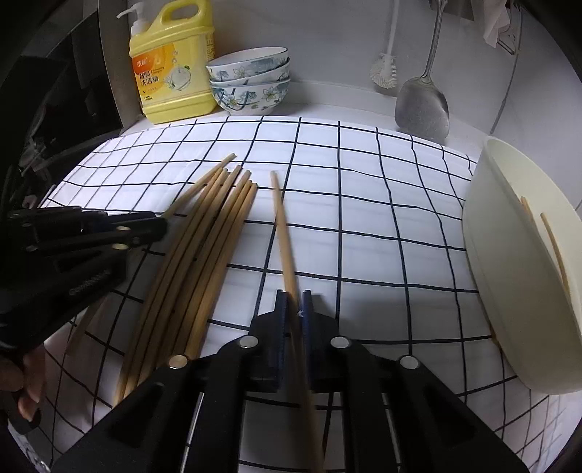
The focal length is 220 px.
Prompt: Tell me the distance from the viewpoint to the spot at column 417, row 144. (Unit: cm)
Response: The depth is 22.4 centimetres.

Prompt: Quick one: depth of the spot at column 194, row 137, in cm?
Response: Its depth is about 23.4 centimetres.

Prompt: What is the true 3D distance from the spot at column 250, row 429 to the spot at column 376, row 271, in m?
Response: The distance is about 0.122 metres.

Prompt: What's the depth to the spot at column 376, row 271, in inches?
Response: Roughly 5.5 inches from the viewpoint.

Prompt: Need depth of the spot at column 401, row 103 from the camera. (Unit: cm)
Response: 24.1 centimetres from the camera.

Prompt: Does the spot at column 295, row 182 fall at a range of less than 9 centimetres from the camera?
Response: nope

